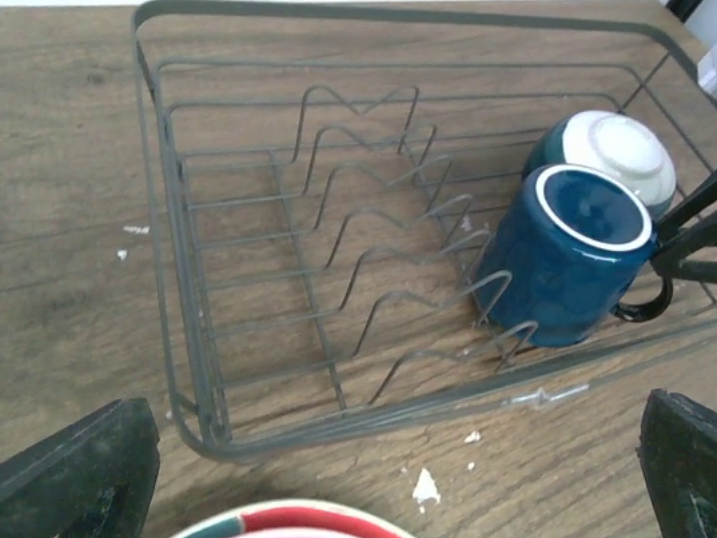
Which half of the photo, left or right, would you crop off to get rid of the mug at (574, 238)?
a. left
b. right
b
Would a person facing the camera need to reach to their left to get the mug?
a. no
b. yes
b
